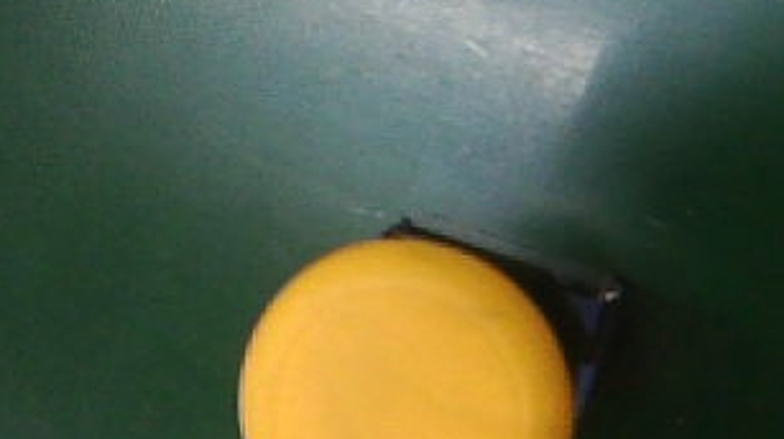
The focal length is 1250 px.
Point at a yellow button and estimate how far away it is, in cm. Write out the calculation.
Position in the image: (407, 396)
Edge pixels: (241, 407), (573, 407)
Apparent size = 573 - 241 = 332 px
True size ~ 3.8 cm
Distance from the camera = focal length * true size / apparent size = 1250 * 3.8 / 332 = 14.3 cm
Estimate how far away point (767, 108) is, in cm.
19.9
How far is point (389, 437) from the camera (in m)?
0.141
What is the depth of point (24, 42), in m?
0.214
